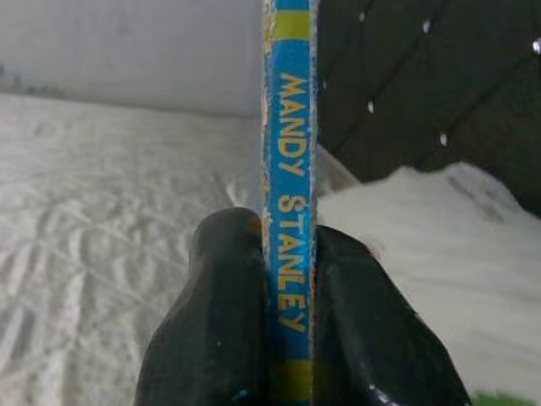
[request] Measure how much further back the spot at pixel [475, 115] is relative to the spot at pixel [478, 273]. (in cm) Just the number.
[reply] 34.2
[request] I need to know: is the spot at pixel [242, 249] nearer the camera than the spot at pixel [139, 308] is?
[reply] Yes.
[request] Which of these is closer to the viewer: the spot at pixel [49, 300] or the spot at pixel [297, 169]?
[reply] spot at pixel [297, 169]
[request] Guess how far the spot at pixel [280, 285] is from the lens. (in cm) Just the number.
[reply] 7.6
